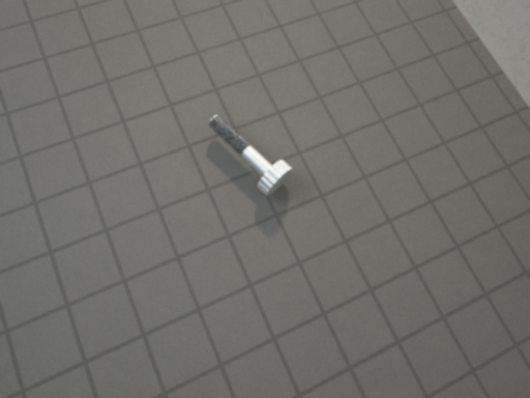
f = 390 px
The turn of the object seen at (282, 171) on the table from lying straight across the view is 44°.
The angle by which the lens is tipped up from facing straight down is 19°.
